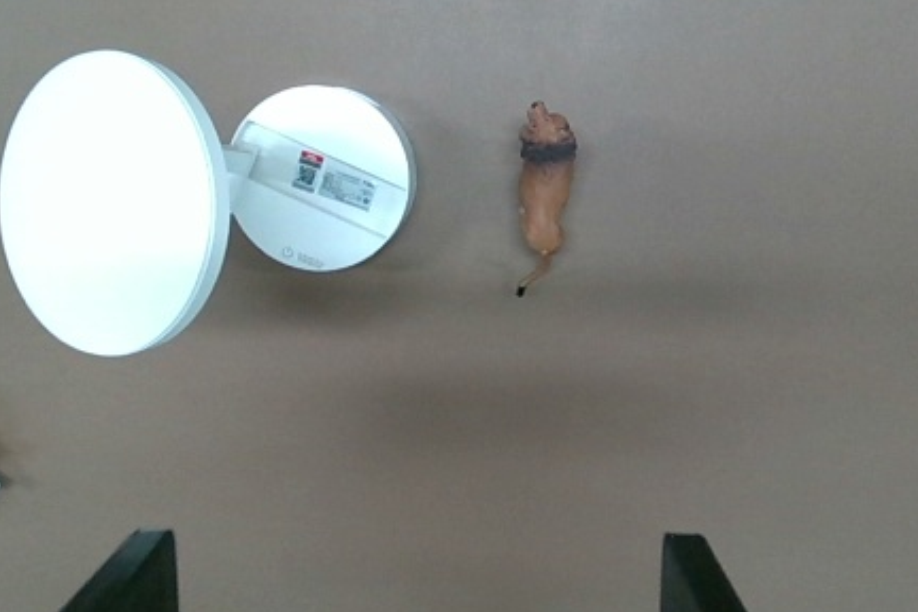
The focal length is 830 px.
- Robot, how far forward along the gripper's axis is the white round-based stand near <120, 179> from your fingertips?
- 0.156 m
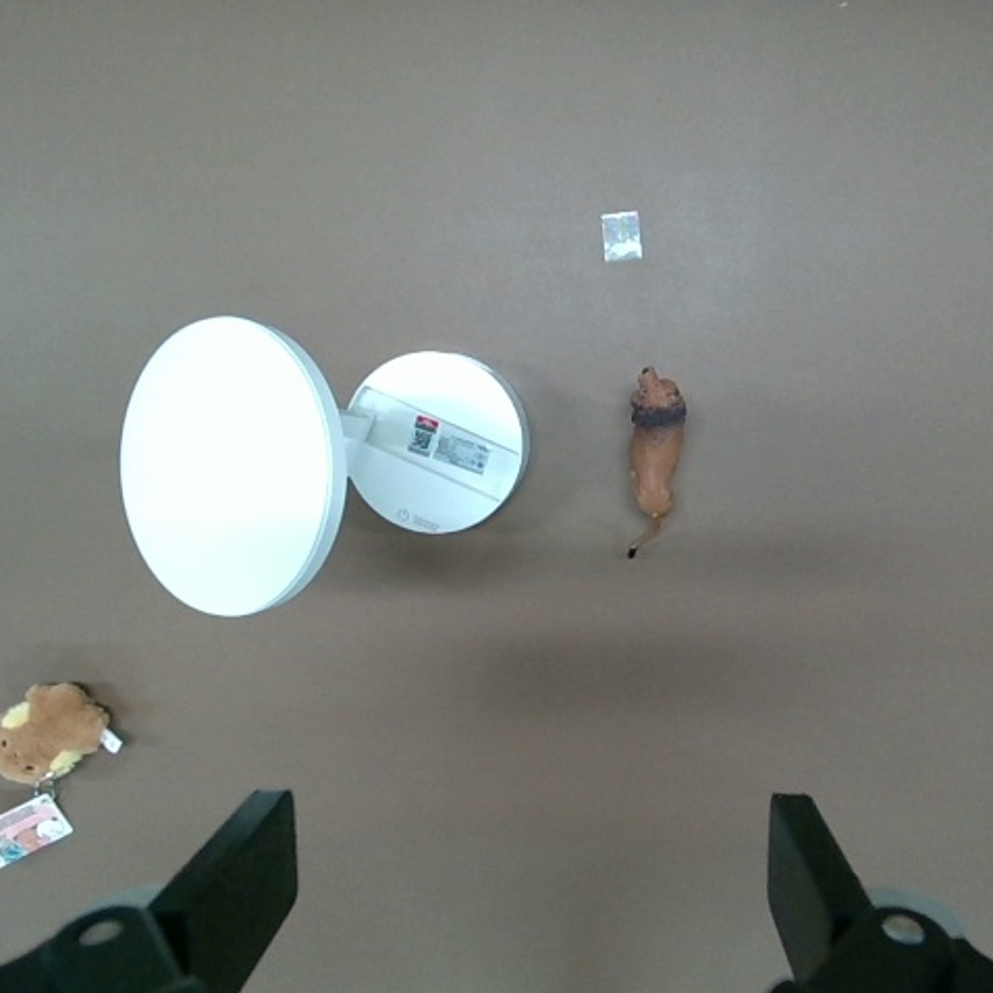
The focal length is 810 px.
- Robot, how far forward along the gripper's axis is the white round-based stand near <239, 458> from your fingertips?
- 0.156 m
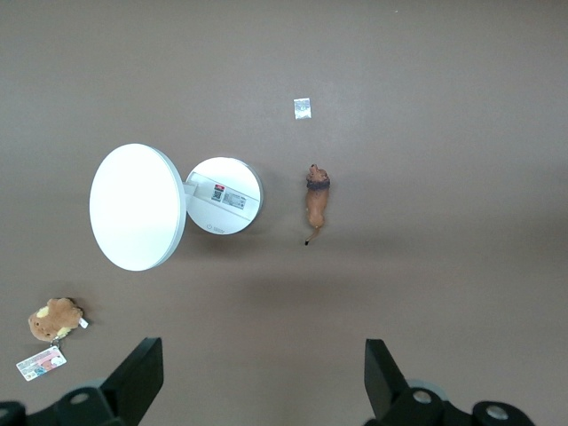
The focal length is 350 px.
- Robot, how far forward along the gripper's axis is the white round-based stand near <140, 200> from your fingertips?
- 0.156 m
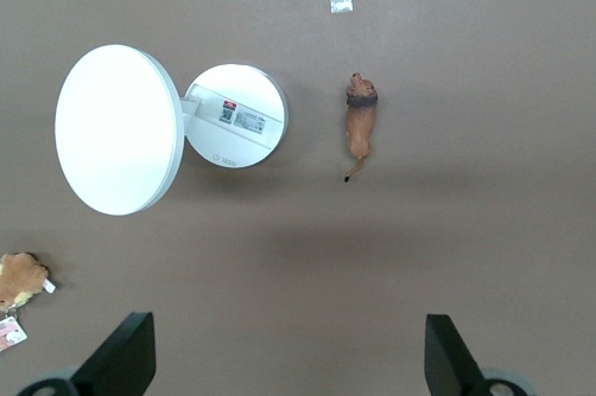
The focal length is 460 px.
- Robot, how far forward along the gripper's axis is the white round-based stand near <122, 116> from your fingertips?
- 0.156 m
